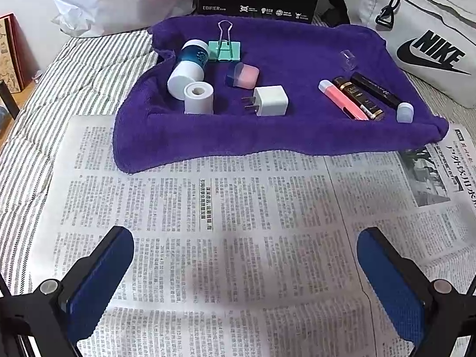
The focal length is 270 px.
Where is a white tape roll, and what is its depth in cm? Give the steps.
Location: (198, 99)
Endpoints: (184, 97), (213, 97)
Size in pixels = 213 − 184 = 29 px
Physical size ≈ 2.8 cm
Distance = focal length × physical size / size in pixels = 270 × 2.8 / 29 = 26.1 cm
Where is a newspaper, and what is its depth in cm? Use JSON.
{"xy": [250, 242], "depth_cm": 20.2}
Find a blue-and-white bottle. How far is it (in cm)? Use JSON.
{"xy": [189, 63], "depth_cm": 27.2}
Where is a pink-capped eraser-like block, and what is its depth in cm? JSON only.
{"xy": [243, 76], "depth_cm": 29.5}
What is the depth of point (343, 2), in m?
0.456
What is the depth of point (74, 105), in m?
0.272
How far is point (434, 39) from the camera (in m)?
0.332
